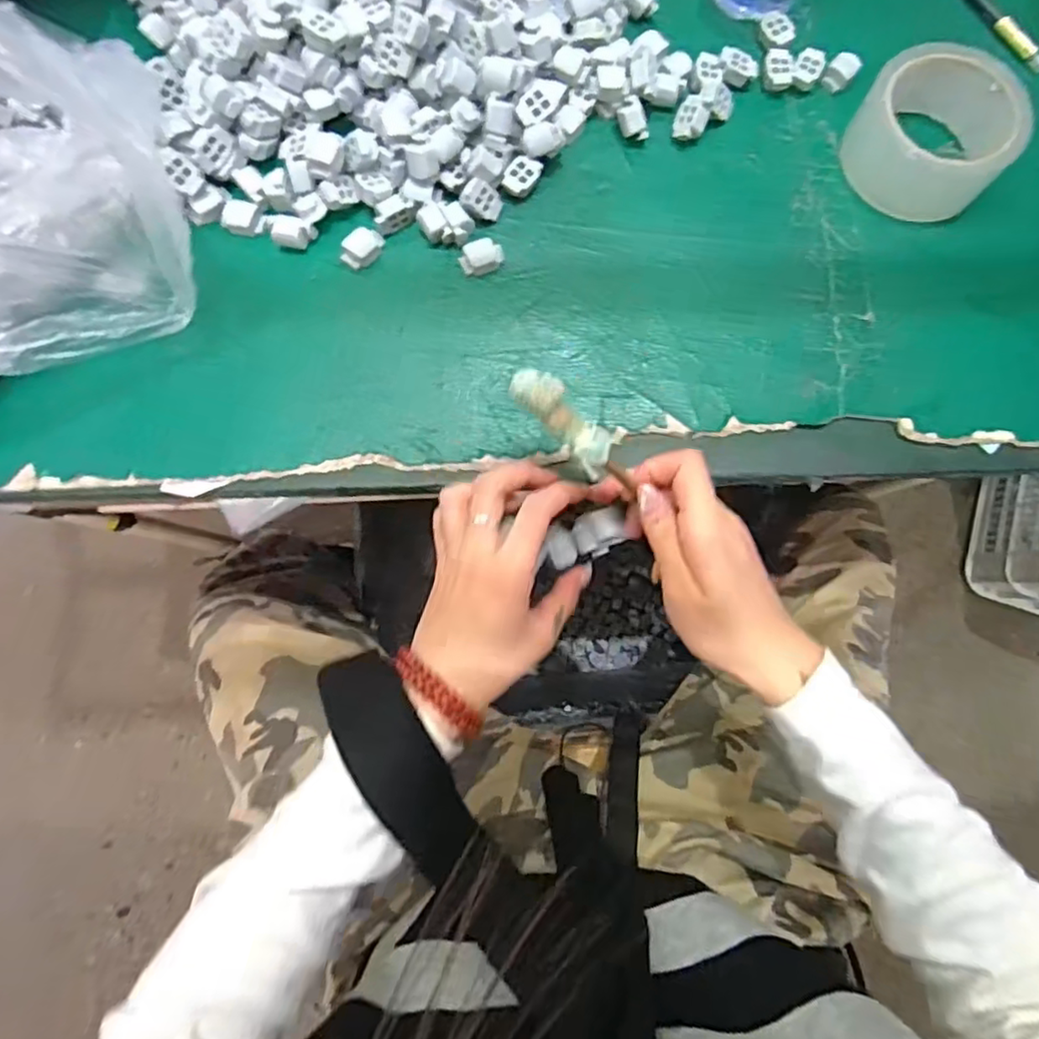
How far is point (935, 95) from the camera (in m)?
0.39
